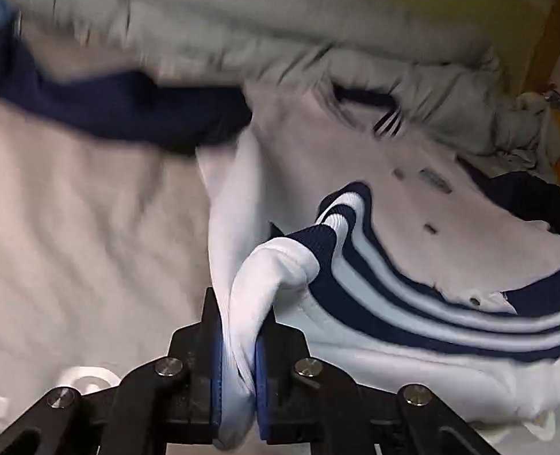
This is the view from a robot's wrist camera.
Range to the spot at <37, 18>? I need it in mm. 490
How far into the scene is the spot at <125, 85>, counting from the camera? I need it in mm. 337
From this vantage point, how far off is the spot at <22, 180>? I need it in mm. 229
